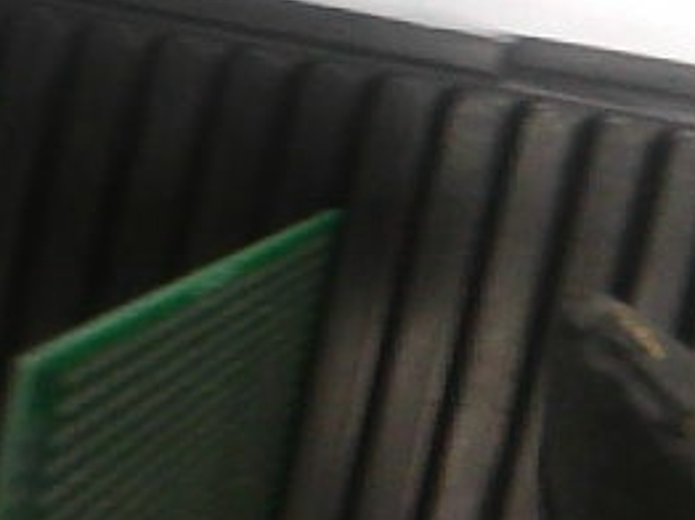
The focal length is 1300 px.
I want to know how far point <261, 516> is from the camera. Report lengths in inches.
Approx. 6.8 in.

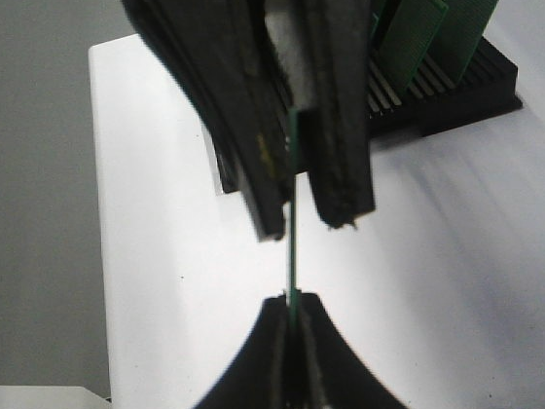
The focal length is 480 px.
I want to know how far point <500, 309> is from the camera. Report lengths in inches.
Approx. 12.7 in.

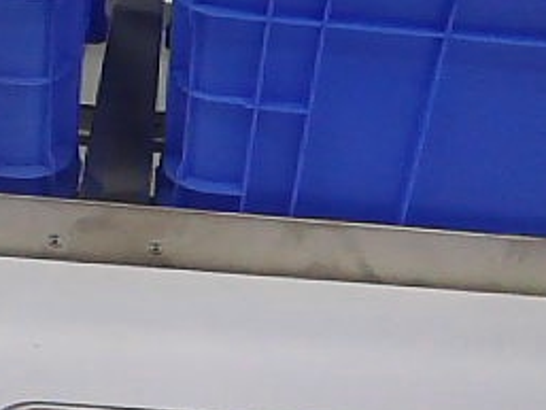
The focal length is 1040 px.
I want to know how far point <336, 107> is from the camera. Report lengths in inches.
Approx. 22.2 in.

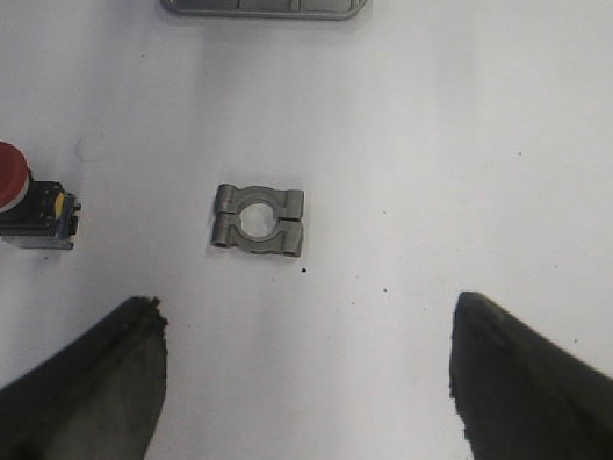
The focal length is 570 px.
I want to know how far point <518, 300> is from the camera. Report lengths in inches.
Approx. 12.9 in.

